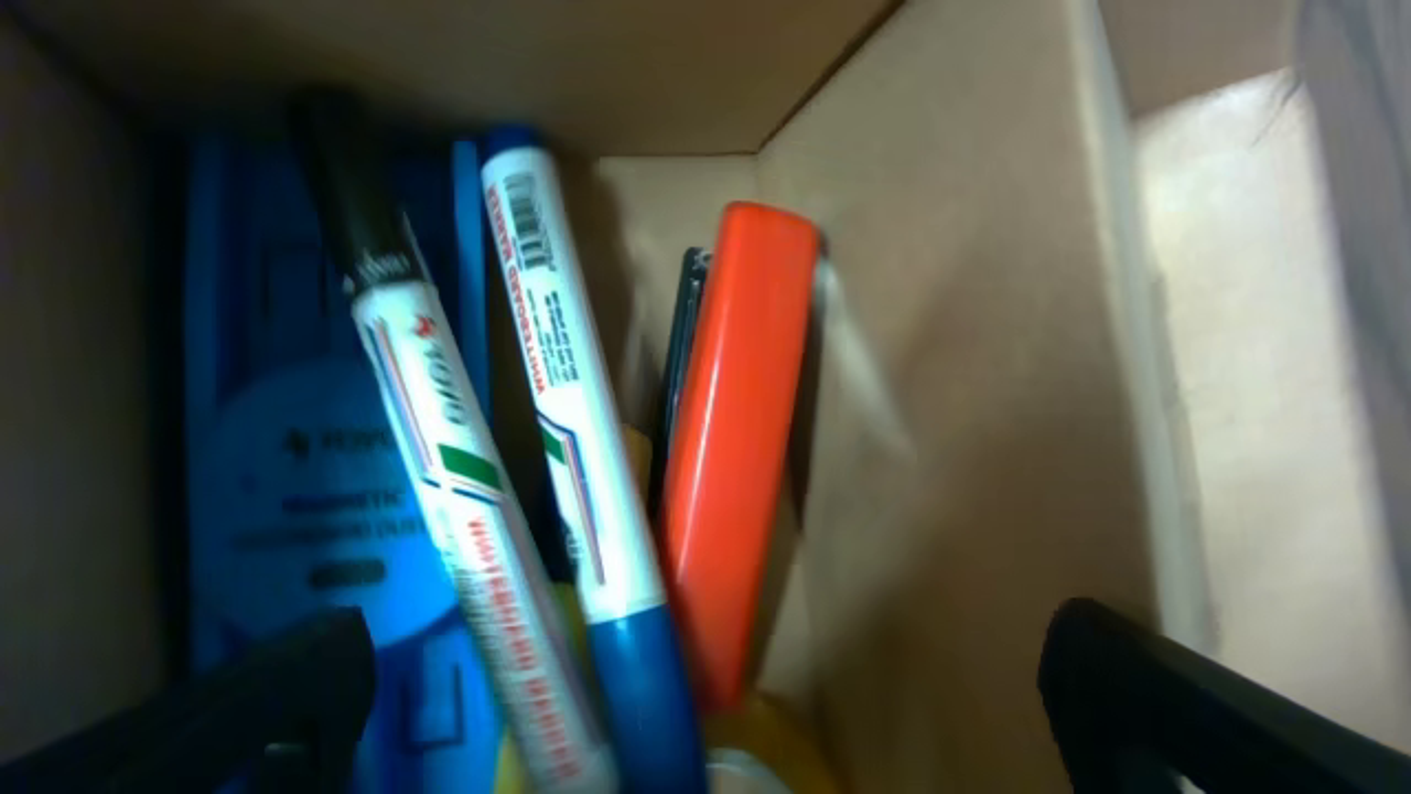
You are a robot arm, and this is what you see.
Question: how wide the orange marker at column 746, row 351 is? Tell me briefly.
Answer: 2.2 centimetres

Question: Can you measure the orange marker at column 746, row 351 to the blue magnetic whiteboard duster at column 305, row 517? Answer in a sentence.
Answer: The distance is about 8.6 centimetres.

Question: Give me a length estimate for the orange marker at column 746, row 351. Answer in a sentence.
Answer: I'd put the orange marker at column 746, row 351 at 8.9 centimetres.

